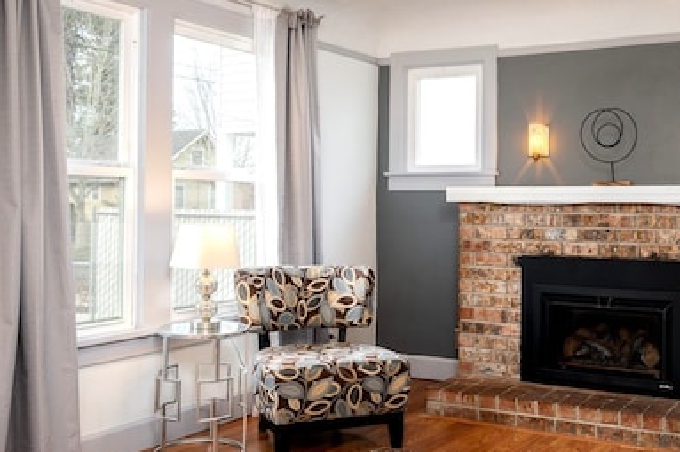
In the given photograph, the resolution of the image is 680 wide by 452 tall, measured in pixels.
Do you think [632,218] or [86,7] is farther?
[632,218]

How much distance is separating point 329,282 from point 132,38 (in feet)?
5.20

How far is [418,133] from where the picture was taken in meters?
5.60

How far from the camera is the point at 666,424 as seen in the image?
3880mm

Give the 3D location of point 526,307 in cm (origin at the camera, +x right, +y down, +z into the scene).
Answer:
(117, 52, 491)

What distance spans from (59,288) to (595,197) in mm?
2946

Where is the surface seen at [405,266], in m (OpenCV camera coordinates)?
(0.47, 0.29, 5.60)

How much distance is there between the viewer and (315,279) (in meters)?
4.30

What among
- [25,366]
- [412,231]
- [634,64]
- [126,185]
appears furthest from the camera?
[412,231]

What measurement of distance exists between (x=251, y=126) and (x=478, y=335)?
77.1 inches

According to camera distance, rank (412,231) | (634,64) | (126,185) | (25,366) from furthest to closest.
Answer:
(412,231)
(634,64)
(126,185)
(25,366)

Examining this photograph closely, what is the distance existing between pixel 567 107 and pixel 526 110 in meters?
0.28

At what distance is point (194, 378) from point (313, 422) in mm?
852

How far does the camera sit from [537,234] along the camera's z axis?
4.89 metres

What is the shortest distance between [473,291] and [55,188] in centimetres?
273

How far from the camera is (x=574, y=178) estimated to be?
16.2 feet

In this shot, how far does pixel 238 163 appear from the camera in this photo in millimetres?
4659

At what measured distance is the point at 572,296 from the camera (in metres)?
4.75

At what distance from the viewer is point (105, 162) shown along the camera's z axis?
3902mm

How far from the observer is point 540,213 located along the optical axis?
487cm

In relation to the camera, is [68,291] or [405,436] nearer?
[68,291]

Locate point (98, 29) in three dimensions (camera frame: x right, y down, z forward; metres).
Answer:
(-1.13, -0.93, 3.91)

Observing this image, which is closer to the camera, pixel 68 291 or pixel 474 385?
pixel 68 291
